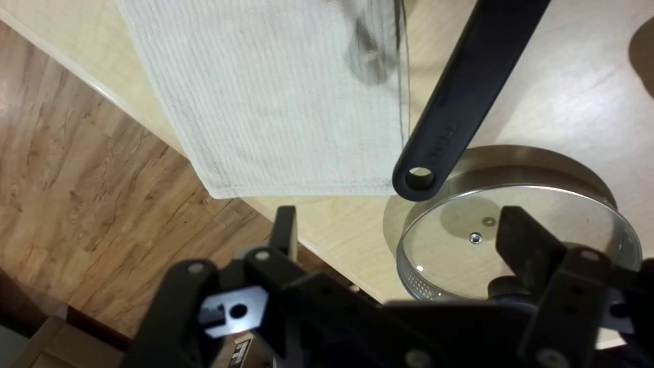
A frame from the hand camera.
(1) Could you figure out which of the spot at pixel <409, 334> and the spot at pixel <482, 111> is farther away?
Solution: The spot at pixel <482, 111>
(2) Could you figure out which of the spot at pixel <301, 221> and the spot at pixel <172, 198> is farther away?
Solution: The spot at pixel <172, 198>
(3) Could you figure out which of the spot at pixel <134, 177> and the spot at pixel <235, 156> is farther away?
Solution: The spot at pixel <134, 177>
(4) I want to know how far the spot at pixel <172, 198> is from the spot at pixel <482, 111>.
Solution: Around 1.571 m
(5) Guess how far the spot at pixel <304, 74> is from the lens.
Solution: Around 0.296 m
